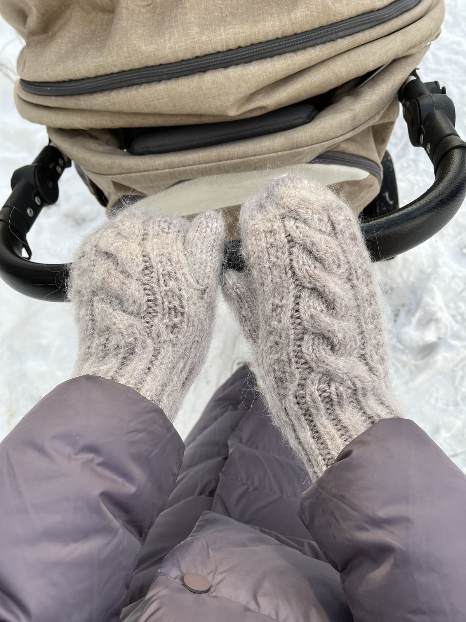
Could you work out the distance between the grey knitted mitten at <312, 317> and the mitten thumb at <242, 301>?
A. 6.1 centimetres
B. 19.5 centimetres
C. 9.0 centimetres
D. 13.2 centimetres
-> A.
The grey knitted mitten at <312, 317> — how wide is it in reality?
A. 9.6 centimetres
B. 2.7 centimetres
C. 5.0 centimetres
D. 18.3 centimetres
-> A.
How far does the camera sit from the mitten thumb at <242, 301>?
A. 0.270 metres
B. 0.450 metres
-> B.
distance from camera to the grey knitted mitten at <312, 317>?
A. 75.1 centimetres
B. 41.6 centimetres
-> B.
